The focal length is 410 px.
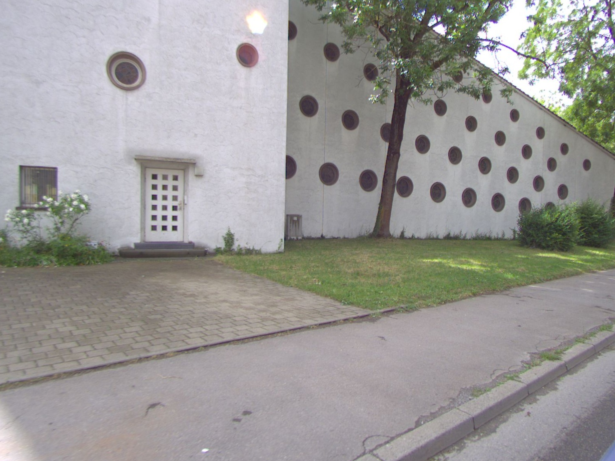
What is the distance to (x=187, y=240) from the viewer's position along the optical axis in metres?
11.8

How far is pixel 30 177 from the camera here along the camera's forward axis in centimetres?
1282

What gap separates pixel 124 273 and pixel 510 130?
20.8m

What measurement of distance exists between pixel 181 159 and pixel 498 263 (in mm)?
9391

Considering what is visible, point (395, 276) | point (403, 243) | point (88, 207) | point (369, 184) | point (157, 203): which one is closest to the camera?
point (395, 276)

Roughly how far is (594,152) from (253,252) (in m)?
23.1

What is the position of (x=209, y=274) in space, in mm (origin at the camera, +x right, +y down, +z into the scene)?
(-2057, 896, 8566)

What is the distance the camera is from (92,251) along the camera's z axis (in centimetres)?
1050

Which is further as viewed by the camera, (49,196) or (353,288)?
(49,196)

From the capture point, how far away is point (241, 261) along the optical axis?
34.4ft

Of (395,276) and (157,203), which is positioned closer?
(395,276)

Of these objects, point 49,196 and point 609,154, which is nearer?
point 49,196

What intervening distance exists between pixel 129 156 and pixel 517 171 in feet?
65.4

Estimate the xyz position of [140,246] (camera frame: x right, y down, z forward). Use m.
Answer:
(-4.55, 0.43, 11.16)

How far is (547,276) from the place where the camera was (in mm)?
10076

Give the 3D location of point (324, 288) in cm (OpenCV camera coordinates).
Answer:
(31, 102, 736)

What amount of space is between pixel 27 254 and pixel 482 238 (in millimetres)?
19625

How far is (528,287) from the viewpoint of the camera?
28.0ft

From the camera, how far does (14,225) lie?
394 inches

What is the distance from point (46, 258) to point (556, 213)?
1770 cm

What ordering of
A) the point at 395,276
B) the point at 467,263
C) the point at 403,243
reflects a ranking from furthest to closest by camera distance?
the point at 403,243
the point at 467,263
the point at 395,276

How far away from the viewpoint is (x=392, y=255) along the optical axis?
39.5ft

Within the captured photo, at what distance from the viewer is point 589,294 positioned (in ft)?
26.2
